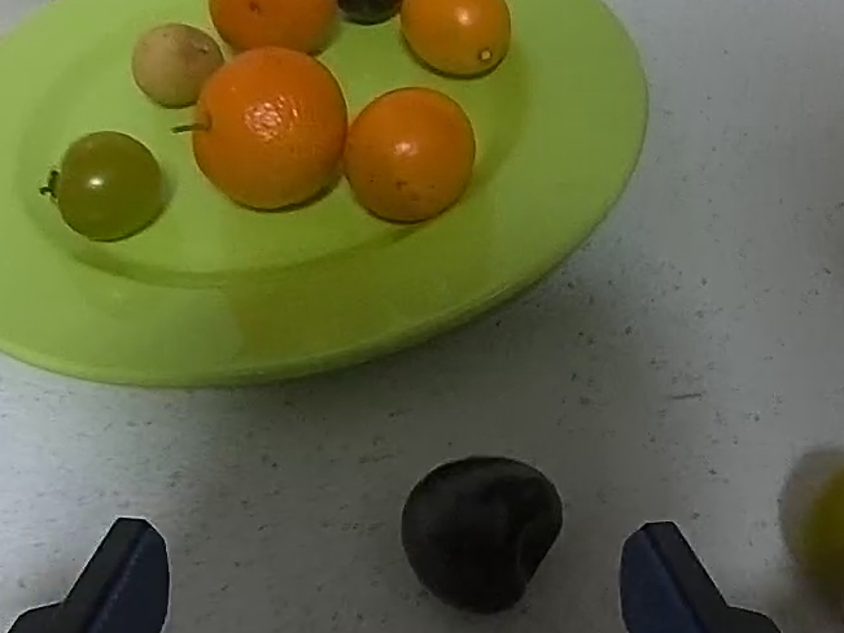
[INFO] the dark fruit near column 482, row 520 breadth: 2.5 centimeters
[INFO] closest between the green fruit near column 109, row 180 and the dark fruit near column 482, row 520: the dark fruit
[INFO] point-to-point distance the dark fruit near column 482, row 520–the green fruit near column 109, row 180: 12.4 centimeters
